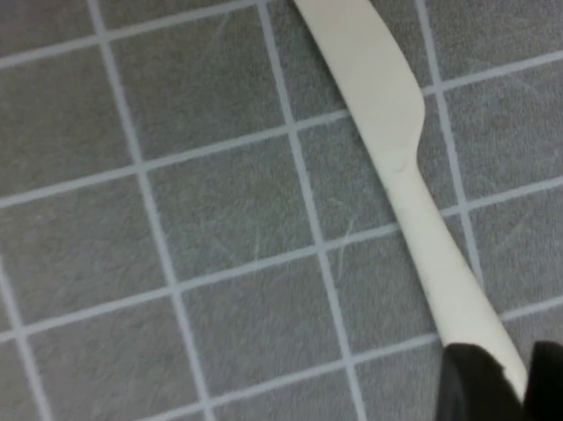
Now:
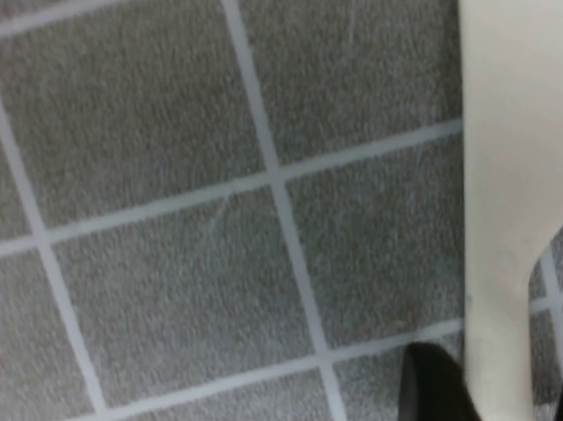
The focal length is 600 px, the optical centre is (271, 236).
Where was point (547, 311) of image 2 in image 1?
[432, 96]
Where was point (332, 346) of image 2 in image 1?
[296, 120]
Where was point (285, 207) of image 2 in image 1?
[266, 21]
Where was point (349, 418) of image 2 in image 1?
[306, 171]
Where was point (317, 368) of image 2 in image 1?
[286, 136]
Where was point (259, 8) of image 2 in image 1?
out of view
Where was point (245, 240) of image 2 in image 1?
[239, 44]
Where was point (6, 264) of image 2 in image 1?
[75, 56]
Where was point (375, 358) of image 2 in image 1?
[324, 129]
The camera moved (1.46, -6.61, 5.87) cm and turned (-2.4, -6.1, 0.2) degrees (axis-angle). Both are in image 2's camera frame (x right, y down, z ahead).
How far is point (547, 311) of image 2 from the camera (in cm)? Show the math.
Match in image 1: (432, 96)
Lens distortion: small
Corrected for the turn = (432, 96) rotated by (2.4, 6.1, -0.2) degrees = (504, 63)
Disparity in y = 63 - 311 = -248 px
Pixels from centre = 63 - 236 = -173 px
Depth = (focal length * move down - pixels from centre * move ahead) / disparity = (600 * (-6.61) - (-173) * 5.87) / (-248) = (-3966 - (-1015.51)) / (-248) = -2950.49 / (-248) = 11.9 cm
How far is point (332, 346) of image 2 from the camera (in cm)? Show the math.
Match in image 1: (296, 120)
Lens distortion: small
Corrected for the turn = (296, 120) rotated by (2.4, 6.1, -0.2) degrees = (361, 92)
Disparity in y = 92 - 346 = -254 px
Pixels from centre = 92 - 236 = -144 px
Depth = (focal length * move down - pixels from centre * move ahead) / disparity = (600 * (-6.61) - (-144) * 5.87) / (-254) = (-3966 - (-845.28)) / (-254) = -3120.72 / (-254) = 12.3 cm
